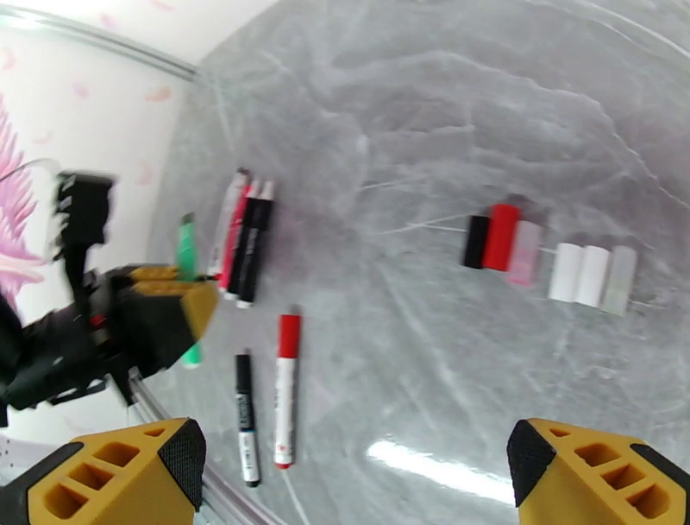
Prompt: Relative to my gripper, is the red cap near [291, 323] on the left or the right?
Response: left

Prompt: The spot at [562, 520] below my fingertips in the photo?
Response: yes

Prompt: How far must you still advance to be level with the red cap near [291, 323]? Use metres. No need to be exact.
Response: about 0.19m

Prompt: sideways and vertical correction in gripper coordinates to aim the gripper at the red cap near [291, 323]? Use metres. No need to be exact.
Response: left by 0.06m; down by 0.10m

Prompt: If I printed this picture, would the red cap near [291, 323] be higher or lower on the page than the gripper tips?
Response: higher

